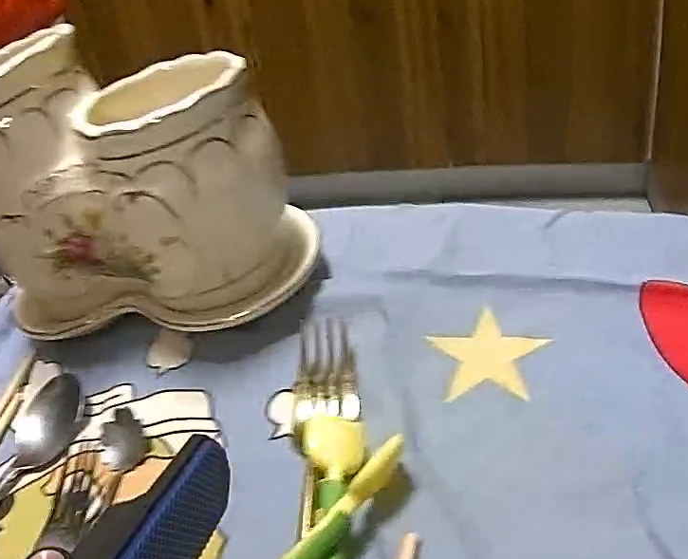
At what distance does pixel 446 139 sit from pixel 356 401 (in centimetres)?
97.5

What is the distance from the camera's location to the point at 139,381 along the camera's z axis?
0.275 meters

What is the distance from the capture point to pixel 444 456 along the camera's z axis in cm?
20.9

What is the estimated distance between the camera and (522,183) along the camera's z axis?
1169 millimetres

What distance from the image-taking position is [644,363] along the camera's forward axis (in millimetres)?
217

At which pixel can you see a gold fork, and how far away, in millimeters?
(328, 370), 254 millimeters

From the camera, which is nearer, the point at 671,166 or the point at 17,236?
the point at 17,236

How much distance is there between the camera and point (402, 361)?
0.818 ft

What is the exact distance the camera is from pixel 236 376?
26.5 cm

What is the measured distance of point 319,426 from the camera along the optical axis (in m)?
0.219

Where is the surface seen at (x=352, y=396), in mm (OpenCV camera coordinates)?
(3, 48, 239)

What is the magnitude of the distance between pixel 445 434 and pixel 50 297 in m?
0.207

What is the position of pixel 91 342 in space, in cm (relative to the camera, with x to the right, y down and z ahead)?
(-14.1, 3.4, 30.1)

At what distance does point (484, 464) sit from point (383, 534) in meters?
0.045

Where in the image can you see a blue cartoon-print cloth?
(561, 266)

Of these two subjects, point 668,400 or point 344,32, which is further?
point 344,32

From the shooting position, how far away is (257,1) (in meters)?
1.013

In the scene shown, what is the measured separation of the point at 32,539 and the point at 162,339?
0.122 m

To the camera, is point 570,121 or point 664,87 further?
point 570,121
